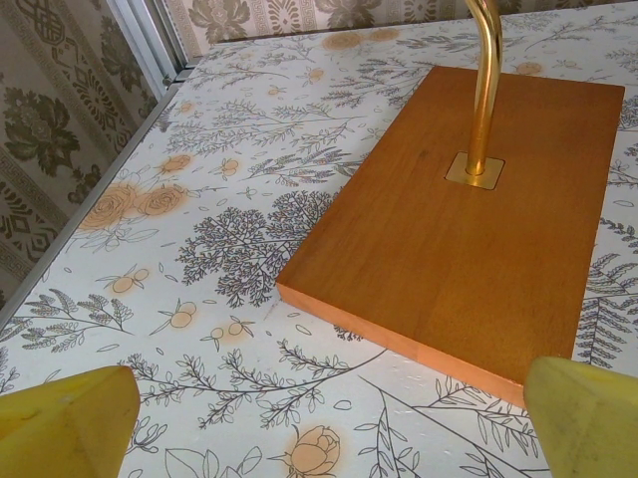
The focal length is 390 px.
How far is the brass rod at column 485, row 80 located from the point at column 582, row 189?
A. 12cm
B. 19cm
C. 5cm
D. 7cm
D
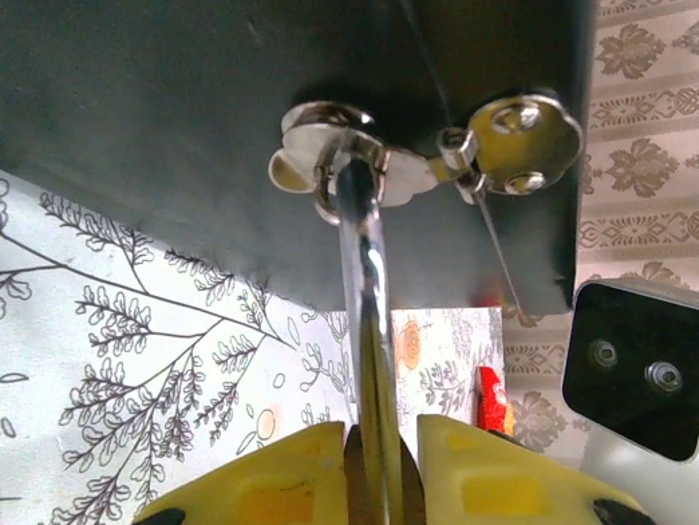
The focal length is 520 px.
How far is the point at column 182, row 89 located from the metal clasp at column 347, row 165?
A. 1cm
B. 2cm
B
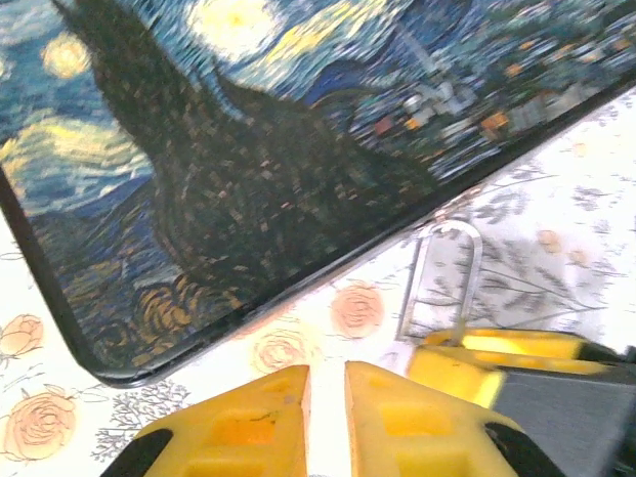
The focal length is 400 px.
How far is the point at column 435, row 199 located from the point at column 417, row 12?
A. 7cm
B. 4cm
A
